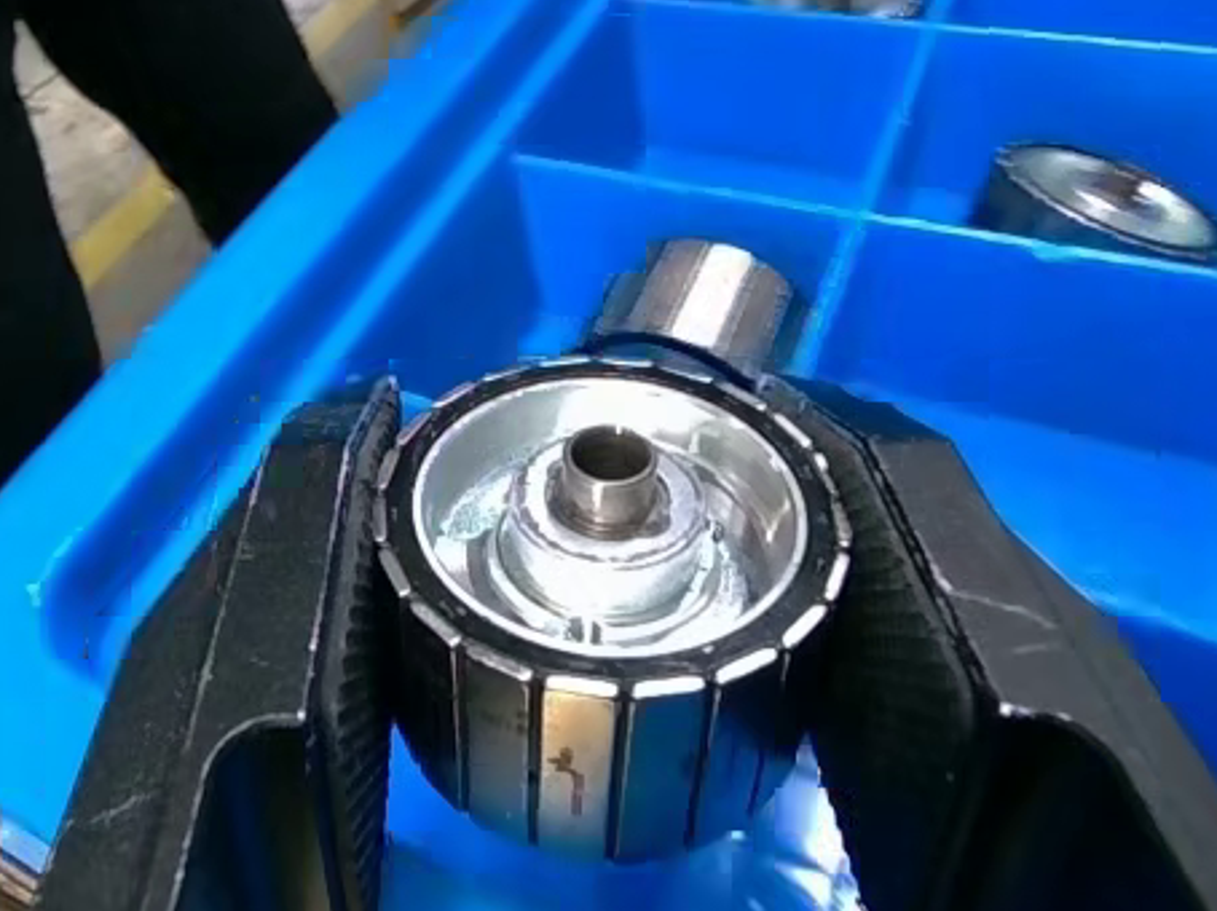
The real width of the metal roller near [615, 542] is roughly 3.0 cm.
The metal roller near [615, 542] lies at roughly 7.5 cm from the camera.
